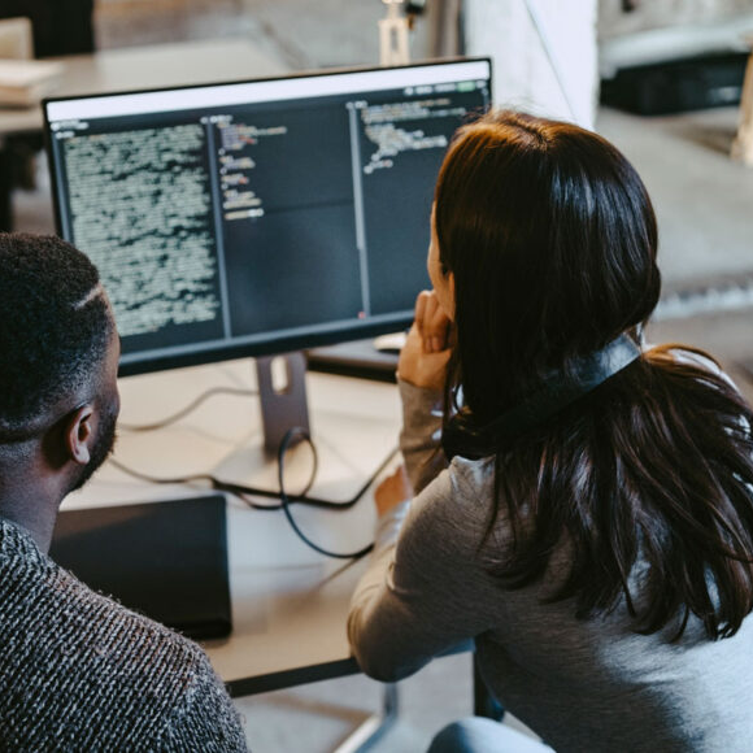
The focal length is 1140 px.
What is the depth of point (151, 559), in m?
1.279
